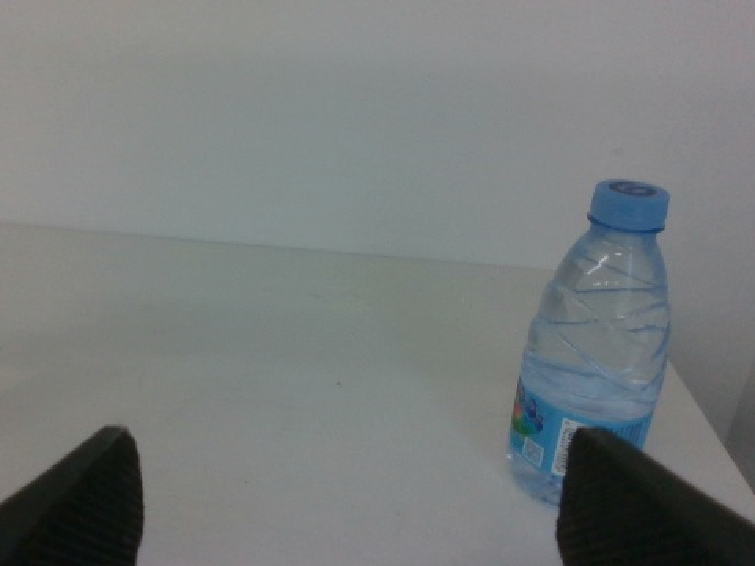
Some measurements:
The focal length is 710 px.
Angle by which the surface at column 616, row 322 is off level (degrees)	80 deg
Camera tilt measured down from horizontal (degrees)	25 deg
